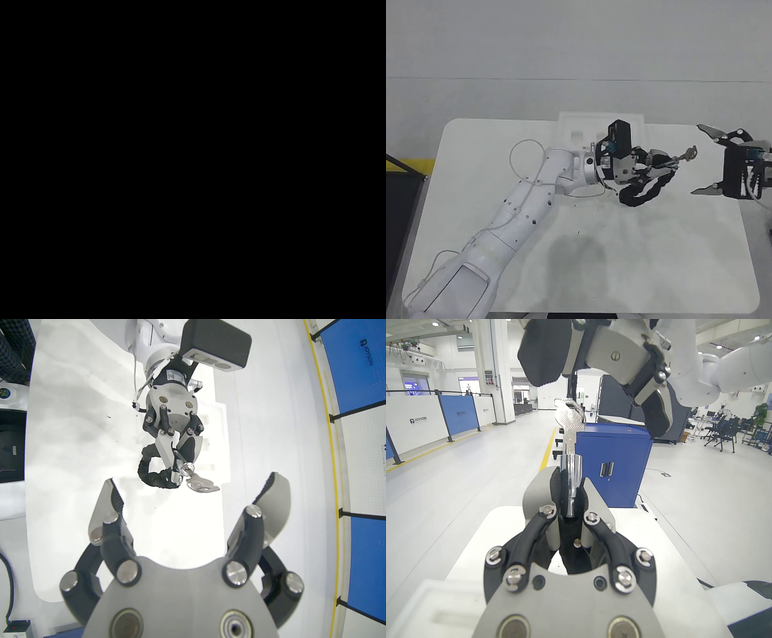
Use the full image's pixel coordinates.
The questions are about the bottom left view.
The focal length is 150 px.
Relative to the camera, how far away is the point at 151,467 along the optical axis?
47.6 centimetres

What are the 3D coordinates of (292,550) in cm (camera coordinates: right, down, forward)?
(120.1, 87.5, 156.1)

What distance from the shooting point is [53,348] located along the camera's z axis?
1.250 feet

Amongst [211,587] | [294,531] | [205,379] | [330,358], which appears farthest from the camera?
[330,358]

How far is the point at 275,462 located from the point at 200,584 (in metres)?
1.754

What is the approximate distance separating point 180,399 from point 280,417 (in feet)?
5.975

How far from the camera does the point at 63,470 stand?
1.262 ft

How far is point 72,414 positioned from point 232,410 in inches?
50.59

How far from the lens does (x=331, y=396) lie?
1.954 metres

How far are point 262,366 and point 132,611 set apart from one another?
2115 mm

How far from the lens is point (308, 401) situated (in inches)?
71.46

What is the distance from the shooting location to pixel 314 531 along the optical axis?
1740mm

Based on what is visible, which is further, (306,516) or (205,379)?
(306,516)

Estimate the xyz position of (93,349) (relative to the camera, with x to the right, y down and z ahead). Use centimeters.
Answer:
(-29.5, -38.4, 42.2)

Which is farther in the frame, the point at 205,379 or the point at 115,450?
the point at 205,379

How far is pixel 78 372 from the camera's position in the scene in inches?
15.96

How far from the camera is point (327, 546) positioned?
1.846 metres

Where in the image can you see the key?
[201,485]
